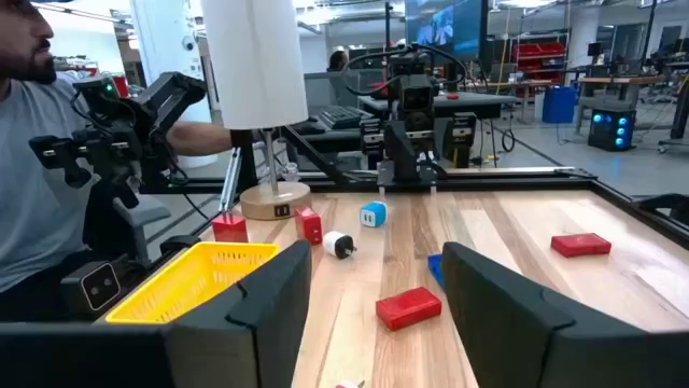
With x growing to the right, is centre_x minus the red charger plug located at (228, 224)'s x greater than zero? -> yes
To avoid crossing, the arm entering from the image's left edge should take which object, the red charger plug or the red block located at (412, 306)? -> the red charger plug
